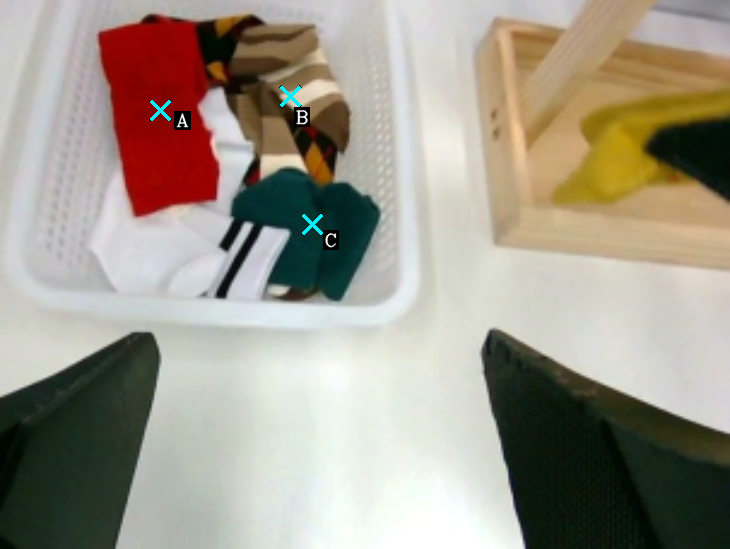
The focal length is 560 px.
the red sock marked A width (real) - 69 mm
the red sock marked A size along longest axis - 152 mm
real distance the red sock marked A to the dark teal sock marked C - 156 mm
